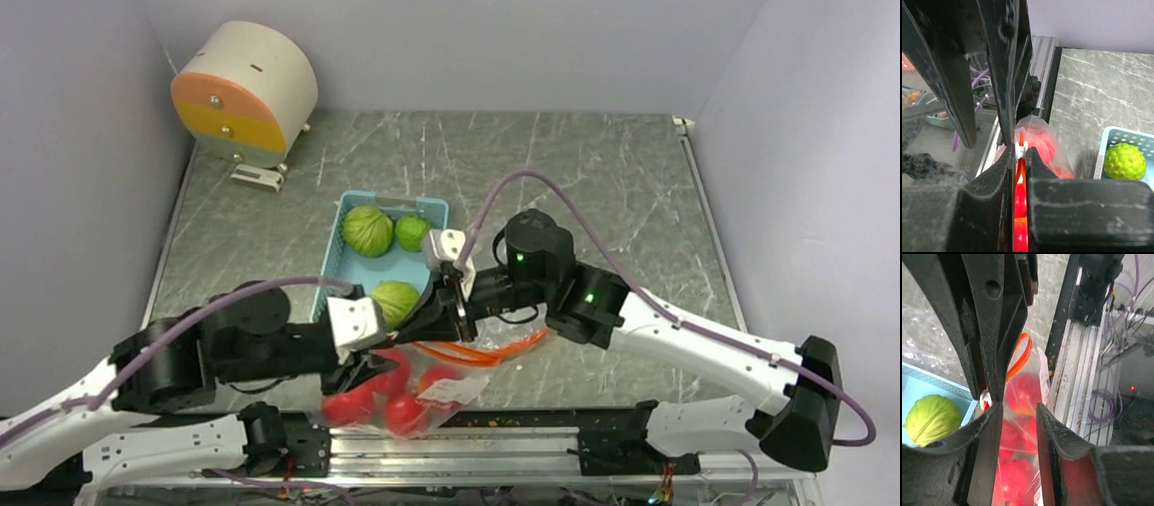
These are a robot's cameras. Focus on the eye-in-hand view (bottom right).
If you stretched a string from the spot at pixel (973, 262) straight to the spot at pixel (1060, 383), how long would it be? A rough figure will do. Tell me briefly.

That's roughly 38cm.

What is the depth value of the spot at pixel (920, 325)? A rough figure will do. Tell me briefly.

It's about 51cm away.

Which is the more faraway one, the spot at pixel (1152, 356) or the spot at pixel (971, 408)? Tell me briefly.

The spot at pixel (1152, 356) is deeper.

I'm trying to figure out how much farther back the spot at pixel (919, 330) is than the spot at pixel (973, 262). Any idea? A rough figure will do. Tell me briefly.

Approximately 41cm.

